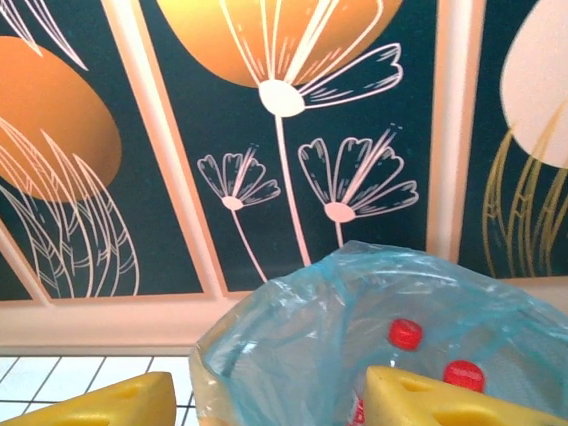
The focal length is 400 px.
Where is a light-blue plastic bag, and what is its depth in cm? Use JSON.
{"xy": [275, 369], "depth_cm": 33.0}
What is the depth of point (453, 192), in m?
0.499
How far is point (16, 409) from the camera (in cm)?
68.4
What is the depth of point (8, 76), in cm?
49.9
